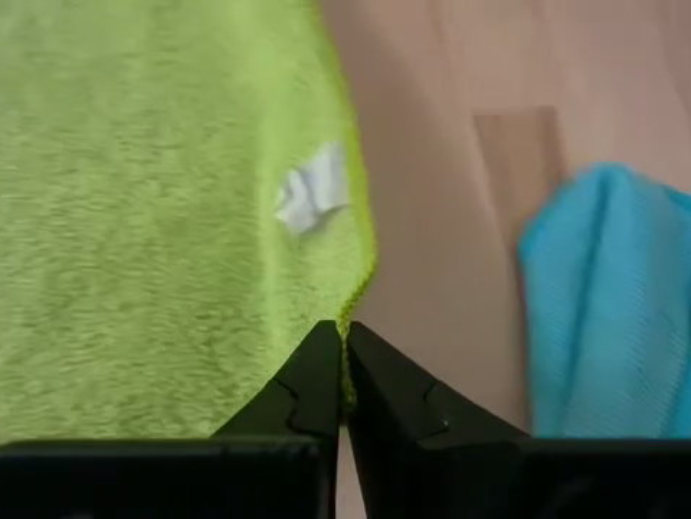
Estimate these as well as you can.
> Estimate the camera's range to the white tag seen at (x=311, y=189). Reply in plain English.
The depth is 14.4 centimetres.
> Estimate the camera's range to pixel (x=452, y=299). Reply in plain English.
The depth is 15.6 centimetres.
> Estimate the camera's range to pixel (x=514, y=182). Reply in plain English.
The depth is 16.7 centimetres.
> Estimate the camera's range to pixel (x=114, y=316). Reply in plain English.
The depth is 12.9 centimetres.
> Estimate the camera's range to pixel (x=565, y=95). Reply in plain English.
The depth is 17.6 centimetres.
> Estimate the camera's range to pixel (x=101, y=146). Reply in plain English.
The depth is 13.7 centimetres.
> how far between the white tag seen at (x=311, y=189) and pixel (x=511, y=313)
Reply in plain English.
roughly 7.7 centimetres
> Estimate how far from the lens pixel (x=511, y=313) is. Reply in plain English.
Maybe 15.9 centimetres.
